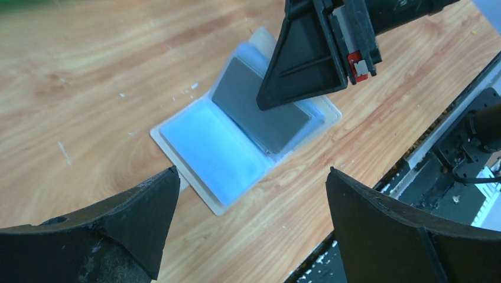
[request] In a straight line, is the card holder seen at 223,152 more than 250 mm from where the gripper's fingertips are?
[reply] No
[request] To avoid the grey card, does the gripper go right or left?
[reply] Left
